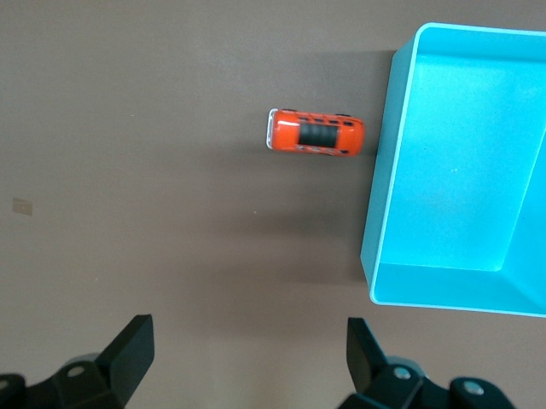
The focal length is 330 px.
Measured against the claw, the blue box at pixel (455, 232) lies right.
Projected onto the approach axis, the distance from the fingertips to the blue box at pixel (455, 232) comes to 0.323 metres.
